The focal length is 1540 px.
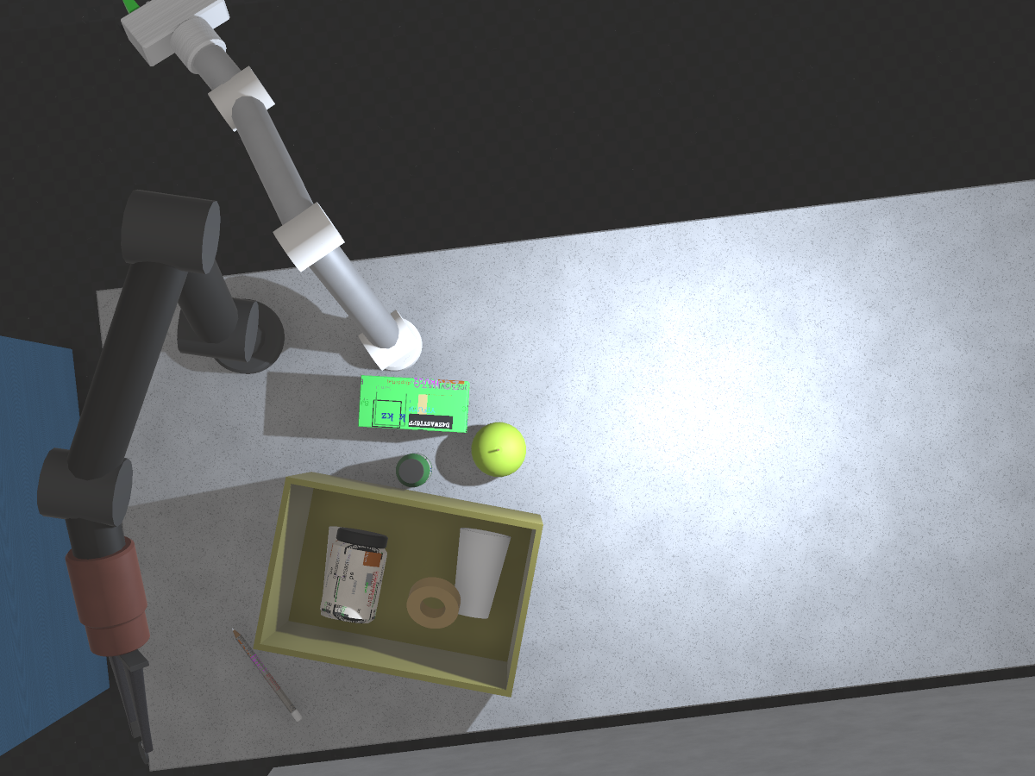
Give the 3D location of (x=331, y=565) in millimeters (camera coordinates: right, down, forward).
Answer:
(-224, 214, 1861)

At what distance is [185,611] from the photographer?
1979 millimetres

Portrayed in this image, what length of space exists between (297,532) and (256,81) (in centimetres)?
55.0

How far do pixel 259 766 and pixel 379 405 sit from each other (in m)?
1.244

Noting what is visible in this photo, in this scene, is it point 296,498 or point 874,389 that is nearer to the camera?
point 296,498

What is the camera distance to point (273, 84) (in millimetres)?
2932

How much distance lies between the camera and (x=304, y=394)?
198.7 centimetres

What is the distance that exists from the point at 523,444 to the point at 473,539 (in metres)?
0.135

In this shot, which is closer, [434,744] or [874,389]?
[874,389]

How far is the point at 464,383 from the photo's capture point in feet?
6.265

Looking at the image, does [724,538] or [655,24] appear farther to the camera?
[655,24]

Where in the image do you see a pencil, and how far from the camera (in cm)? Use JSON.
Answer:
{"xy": [267, 676], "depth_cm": 196.8}

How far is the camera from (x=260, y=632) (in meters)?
1.759

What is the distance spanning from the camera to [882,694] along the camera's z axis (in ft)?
9.511

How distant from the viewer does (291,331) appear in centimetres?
199.0

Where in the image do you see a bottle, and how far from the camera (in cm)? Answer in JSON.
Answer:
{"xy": [413, 470], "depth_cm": 189.7}

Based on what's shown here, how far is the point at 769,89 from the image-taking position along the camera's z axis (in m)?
2.932

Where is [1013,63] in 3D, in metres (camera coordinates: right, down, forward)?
(0.945, -0.618, 2.934)

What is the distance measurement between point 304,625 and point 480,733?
1.017m
